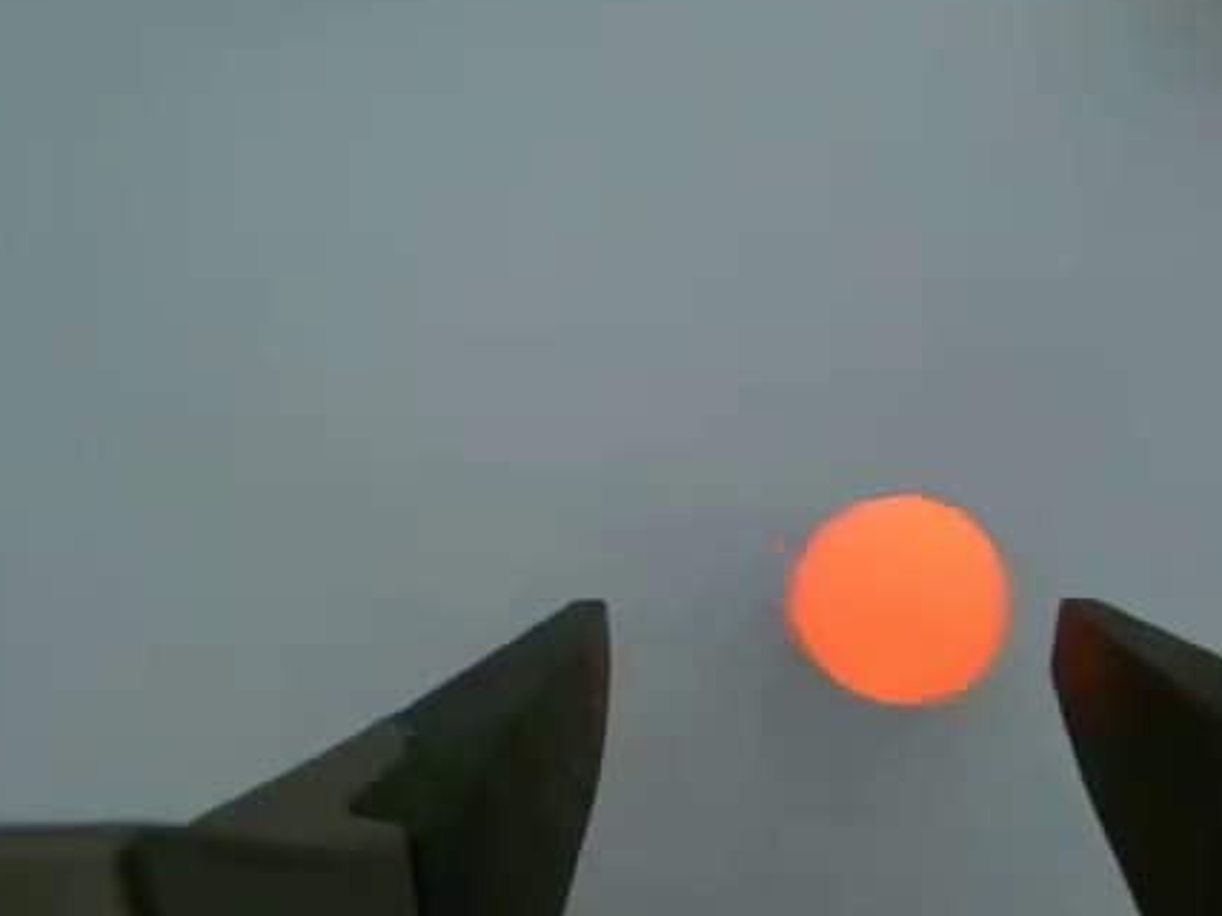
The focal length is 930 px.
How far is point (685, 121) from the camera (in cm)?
20.7
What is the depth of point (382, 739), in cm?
6.9
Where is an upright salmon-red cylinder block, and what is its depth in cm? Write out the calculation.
Position in the image: (897, 599)
Opposite edges: (785, 601), (1011, 601)
Span in pixels = 1011 - 785 = 226 px
Physical span ≈ 3.1 cm
Depth = focal length * physical span / span in pixels = 930 * 3.1 / 226 = 12.8 cm
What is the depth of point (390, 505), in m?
0.192
